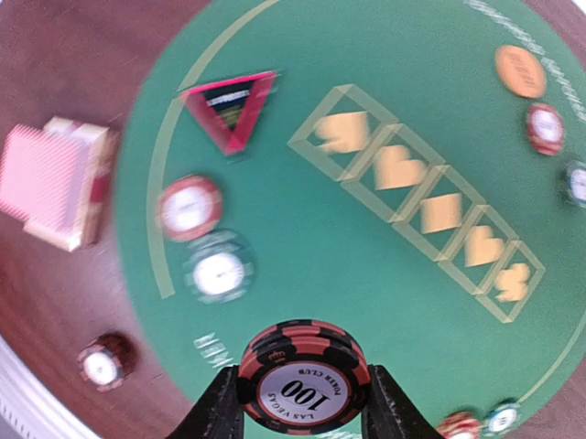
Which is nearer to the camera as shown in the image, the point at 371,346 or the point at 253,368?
the point at 253,368

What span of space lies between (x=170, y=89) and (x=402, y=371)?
27.5 cm

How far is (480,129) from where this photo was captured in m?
0.20

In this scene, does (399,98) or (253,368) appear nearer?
(253,368)

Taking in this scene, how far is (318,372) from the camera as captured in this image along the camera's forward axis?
0.256 ft

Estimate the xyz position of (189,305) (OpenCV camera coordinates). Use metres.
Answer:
(-0.077, 0.063, 0.207)

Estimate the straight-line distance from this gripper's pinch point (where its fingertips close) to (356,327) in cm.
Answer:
12.4

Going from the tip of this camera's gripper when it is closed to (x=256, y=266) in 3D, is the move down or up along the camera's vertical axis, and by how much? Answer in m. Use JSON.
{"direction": "up", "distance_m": 0.021}

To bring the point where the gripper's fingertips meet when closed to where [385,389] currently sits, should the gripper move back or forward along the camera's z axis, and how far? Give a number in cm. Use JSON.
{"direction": "back", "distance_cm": 2.0}

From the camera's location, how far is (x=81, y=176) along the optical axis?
0.618ft

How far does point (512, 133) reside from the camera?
0.20 meters

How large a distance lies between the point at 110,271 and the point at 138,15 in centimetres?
21.8

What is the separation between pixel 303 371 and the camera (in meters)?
0.08

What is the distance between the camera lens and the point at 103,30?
8.09 inches

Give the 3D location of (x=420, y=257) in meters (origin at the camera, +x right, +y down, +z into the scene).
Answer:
(0.086, 0.028, 0.206)

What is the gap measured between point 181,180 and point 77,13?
0.23 m

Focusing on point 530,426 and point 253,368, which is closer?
point 253,368

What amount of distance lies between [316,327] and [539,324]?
25.1cm

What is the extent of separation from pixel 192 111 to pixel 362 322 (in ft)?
0.62

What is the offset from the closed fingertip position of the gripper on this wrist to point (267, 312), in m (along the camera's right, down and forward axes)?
(-0.022, 0.011, 0.115)

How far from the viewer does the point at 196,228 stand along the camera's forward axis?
7.59 inches

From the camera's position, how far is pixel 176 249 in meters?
0.21

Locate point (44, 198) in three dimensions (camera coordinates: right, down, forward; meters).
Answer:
(-0.182, -0.014, 0.172)

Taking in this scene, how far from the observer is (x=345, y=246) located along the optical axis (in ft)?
0.67

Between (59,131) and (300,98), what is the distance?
0.19 meters
